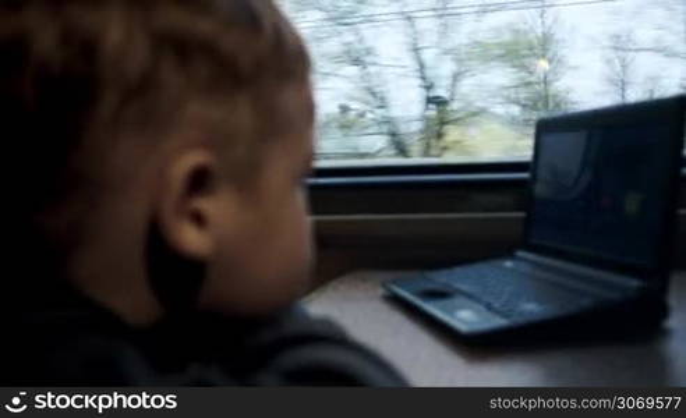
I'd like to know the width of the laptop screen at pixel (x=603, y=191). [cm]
27.0cm, roughly.
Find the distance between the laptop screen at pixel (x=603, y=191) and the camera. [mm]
Looks like 1893mm.
